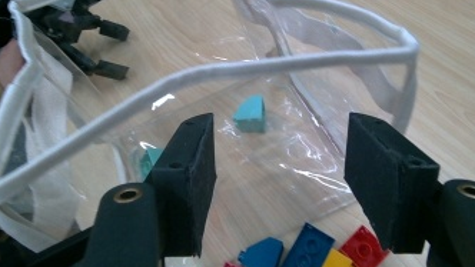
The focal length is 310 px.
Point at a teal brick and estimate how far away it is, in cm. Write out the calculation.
Pixel: (251, 114)
Edges: (249, 97), (249, 132)
Span in the image = 132 - 97 = 35 px
Physical span ~ 4.1 cm
Distance = focal length * physical span / span in the image = 310 * 4.1 / 35 = 36.3 cm
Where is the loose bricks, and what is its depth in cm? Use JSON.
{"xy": [304, 257], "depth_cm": 28.5}
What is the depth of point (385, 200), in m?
0.077
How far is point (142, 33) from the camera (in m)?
0.489
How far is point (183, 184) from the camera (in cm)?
7.0
